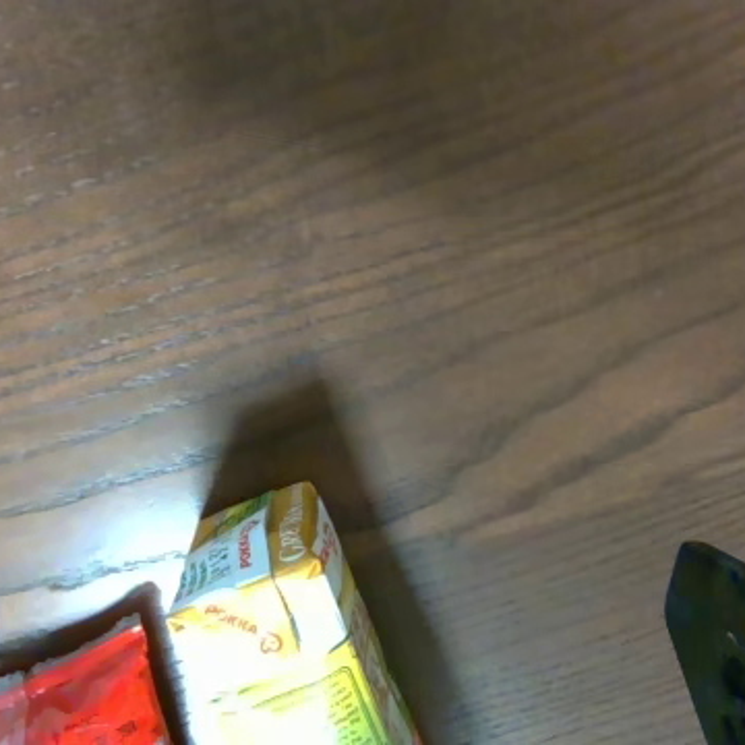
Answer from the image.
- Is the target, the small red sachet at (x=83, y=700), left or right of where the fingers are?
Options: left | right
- left
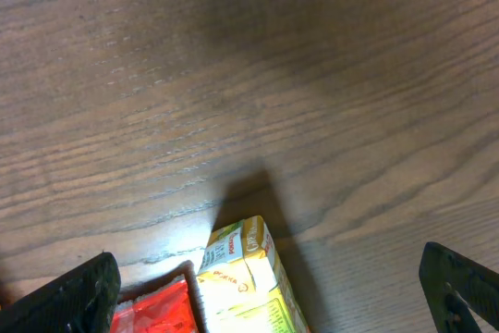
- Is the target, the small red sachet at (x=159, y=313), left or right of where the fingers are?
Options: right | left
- left
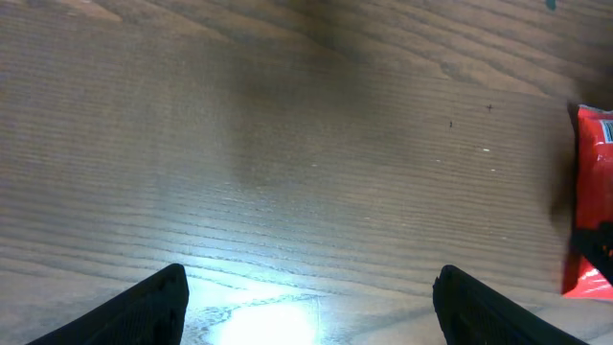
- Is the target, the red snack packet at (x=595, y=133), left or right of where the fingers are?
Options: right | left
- right
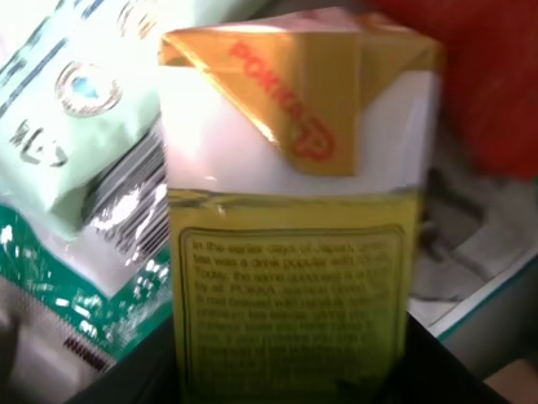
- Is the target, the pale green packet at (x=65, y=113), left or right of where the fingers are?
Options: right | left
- left
